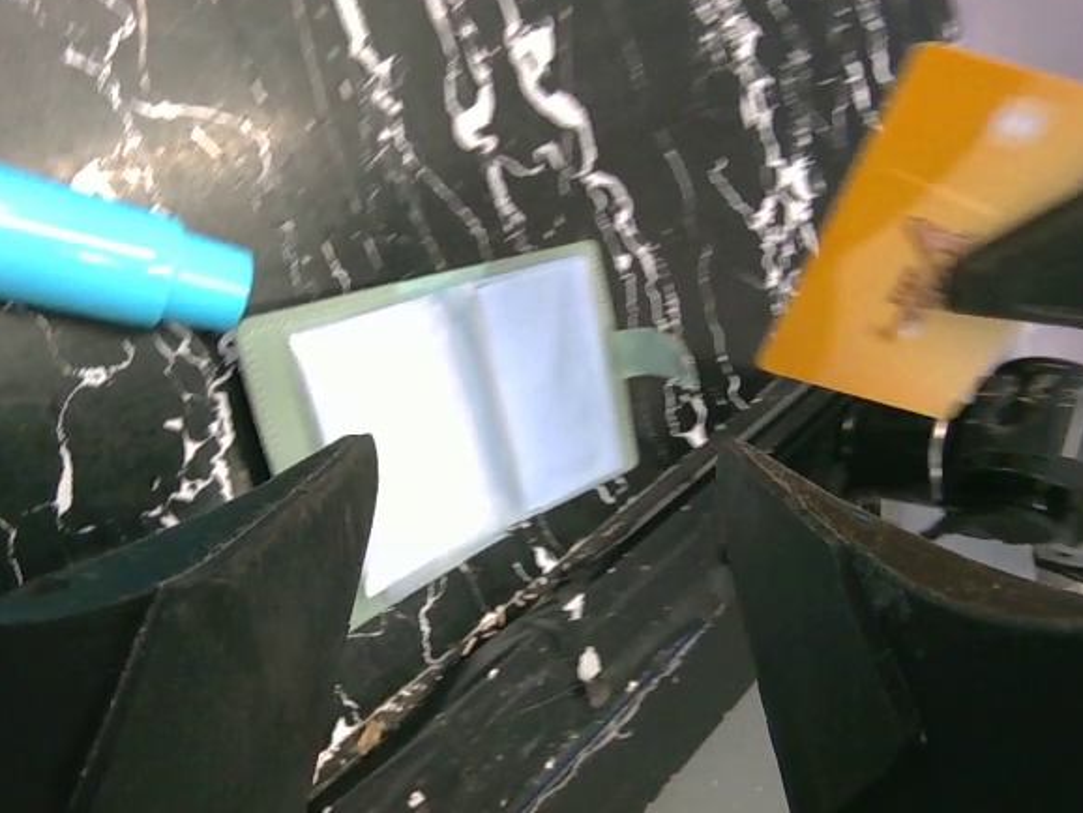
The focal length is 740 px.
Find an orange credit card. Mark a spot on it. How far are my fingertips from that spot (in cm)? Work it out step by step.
Where the fingertips would meet: at (544, 459), depth ≈ 14.9 cm
Orange credit card: at (986, 139), depth ≈ 15.0 cm
Forward = object depth - fingertip depth = 15.0 - 14.9 = 0.1 cm
Right of the fingertips ≈ 9.1 cm
Down from the fingertips ≈ -6.6 cm
Total distance = sqrt(forward^2 + right^2 + down^2) = sqrt(0.1^2 + 9.1^2 + (-6.6)^2) = 11.2 cm
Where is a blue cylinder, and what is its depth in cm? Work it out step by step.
Position in the image: (49, 246)
Edge pixels: (83, 316), (116, 200)
Size in the image = sqrt((116 - 83)^2 + (316 - 200)^2) = 121 px
Physical size ≈ 3.1 cm
Distance = focal length * physical size / size in the image = 740 * 3.1 / 121 = 19.0 cm
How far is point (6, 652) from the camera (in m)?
0.049
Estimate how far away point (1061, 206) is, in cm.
15.6
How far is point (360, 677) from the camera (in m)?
0.259
